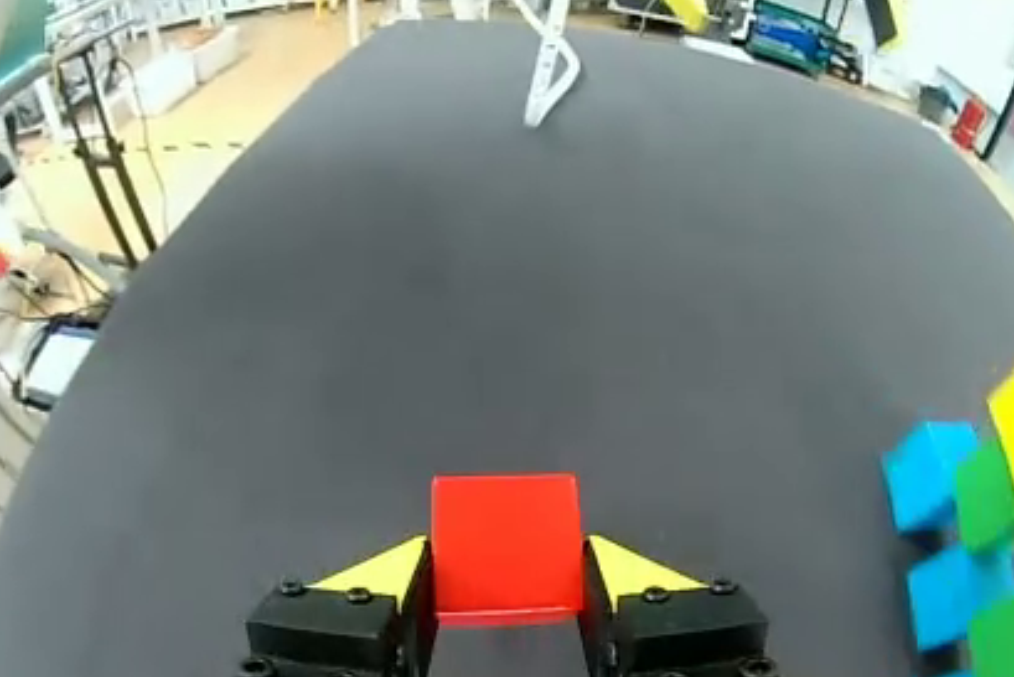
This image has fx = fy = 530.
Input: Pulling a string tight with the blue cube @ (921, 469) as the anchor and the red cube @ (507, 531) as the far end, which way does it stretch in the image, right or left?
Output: Left.
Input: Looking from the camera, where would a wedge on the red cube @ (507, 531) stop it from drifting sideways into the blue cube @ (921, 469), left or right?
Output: Right.
